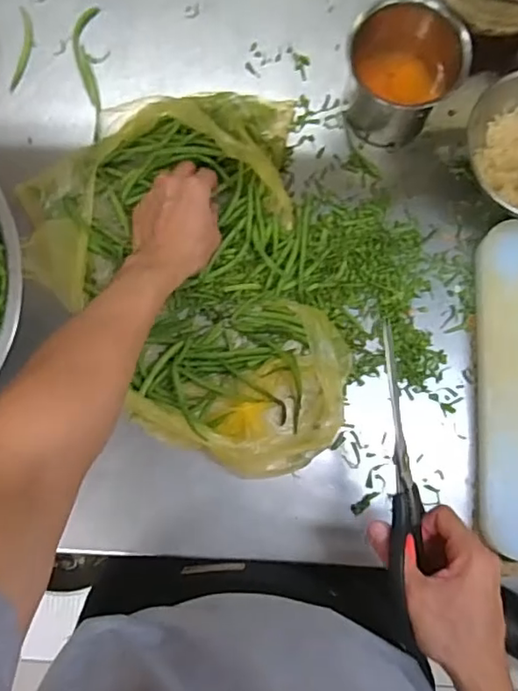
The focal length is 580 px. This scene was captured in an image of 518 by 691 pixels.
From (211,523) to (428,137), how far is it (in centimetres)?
48.1

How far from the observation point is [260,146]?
0.62m

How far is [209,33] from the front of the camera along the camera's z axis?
2.221 feet

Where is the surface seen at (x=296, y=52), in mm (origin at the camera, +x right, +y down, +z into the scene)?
(42, -329, 678)

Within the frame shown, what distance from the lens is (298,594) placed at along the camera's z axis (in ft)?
1.75

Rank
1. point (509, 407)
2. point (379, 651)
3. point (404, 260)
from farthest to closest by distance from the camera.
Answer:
point (404, 260)
point (509, 407)
point (379, 651)

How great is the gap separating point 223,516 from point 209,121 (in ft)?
1.31

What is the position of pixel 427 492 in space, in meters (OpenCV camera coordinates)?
(0.171, 0.150, 0.581)

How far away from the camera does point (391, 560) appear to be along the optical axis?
428 millimetres

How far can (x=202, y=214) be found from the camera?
54.2cm

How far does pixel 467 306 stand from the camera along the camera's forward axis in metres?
0.62

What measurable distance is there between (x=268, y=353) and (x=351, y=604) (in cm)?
25.2

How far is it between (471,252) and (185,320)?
31.6 cm

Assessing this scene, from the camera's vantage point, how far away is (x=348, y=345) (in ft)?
1.97

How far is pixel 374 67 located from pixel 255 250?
0.737ft

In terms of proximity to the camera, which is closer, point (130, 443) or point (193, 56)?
point (130, 443)

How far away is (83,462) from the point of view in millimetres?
378

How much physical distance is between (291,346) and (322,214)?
0.499 feet

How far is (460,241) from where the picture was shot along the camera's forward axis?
63.9 cm

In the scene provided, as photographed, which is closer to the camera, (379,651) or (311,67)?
(379,651)

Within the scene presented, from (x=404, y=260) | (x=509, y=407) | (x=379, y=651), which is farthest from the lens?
(x=404, y=260)

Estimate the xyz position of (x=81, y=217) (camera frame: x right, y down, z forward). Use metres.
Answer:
(-0.188, -0.133, 0.613)

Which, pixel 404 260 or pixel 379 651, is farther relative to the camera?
pixel 404 260
